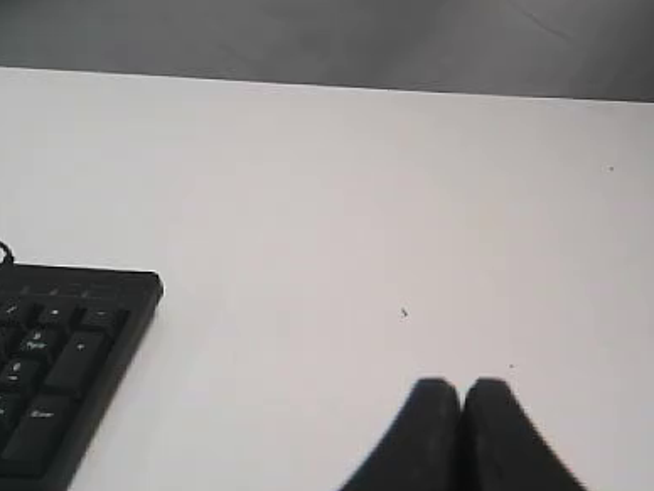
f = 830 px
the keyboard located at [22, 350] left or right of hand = left
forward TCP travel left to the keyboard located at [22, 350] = 22 centimeters
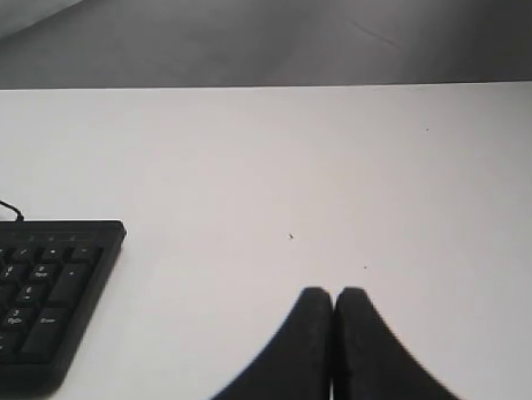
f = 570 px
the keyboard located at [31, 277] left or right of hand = left
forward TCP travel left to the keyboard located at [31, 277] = 22 centimeters
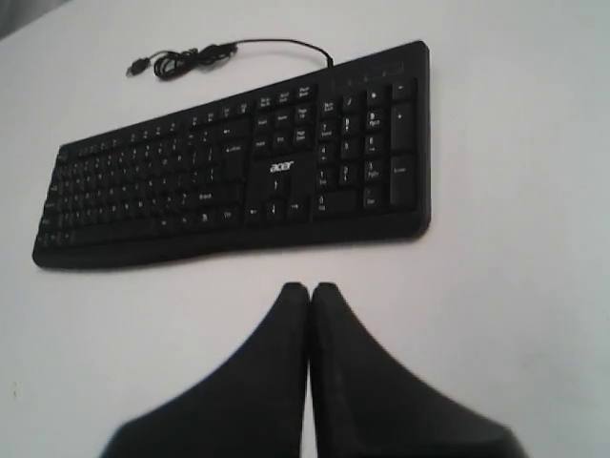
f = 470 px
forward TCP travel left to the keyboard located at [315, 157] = 24 centimeters
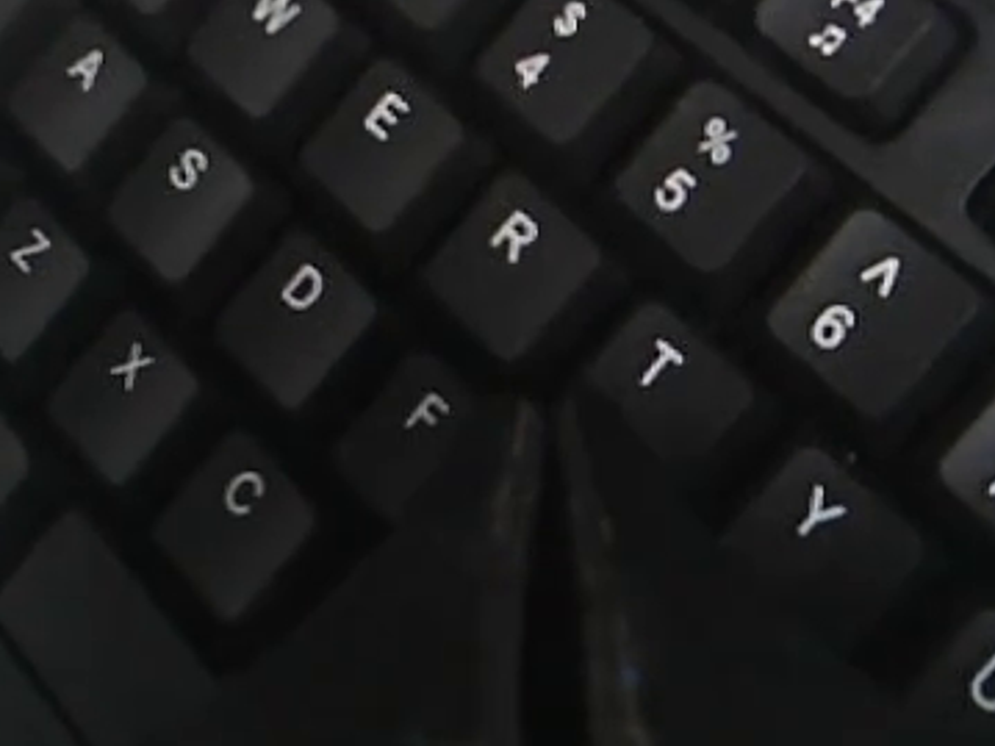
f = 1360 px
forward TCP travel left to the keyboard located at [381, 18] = 4 centimeters
